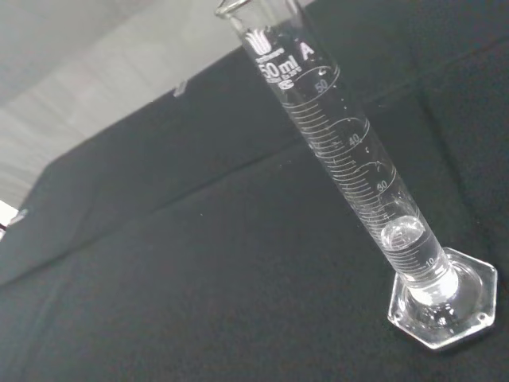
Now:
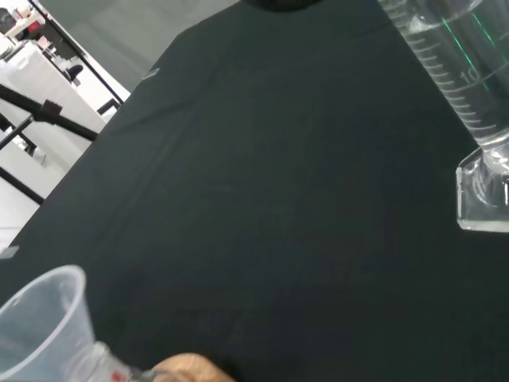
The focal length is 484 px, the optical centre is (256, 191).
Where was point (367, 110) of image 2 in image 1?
[258, 268]
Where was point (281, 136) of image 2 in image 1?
[167, 305]
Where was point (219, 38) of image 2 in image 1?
[90, 173]
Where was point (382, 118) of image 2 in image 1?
[275, 279]
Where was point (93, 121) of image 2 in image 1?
out of view
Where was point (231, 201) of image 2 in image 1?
out of view
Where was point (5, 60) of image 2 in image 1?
out of view
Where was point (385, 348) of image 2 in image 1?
out of view
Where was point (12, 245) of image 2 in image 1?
out of view
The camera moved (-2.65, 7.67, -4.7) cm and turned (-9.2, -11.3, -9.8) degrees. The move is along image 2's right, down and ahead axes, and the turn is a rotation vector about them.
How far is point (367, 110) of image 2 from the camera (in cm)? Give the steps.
In image 1: (258, 268)
Lens distortion: small
With the camera's turn undone = (258, 268) rotated by (9.2, 11.3, 9.8) degrees = (347, 198)
Shift in y = 198 - 110 = 88 px
Pixels from centre = 198 - 191 = 7 px
Depth = (focal length * move down - pixels from centre * move ahead) / shift = (484 * 7.67 - 7 * (-4.7)) / 88 = (3712.28 - (-32.9)) / 88 = 3745.18 / 88 = 42.6 cm
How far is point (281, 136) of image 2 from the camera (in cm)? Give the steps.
In image 1: (167, 305)
Lens distortion: small
With the camera's turn undone = (167, 305) rotated by (9.2, 11.3, 9.8) degrees = (253, 216)
Shift in y = 216 - 136 = 80 px
Pixels from centre = 216 - 191 = 25 px
Depth = (focal length * move down - pixels from centre * move ahead) / shift = (484 * 7.67 - 25 * (-4.7)) / 80 = (3712.28 - (-117.5)) / 80 = 3829.78 / 80 = 47.9 cm
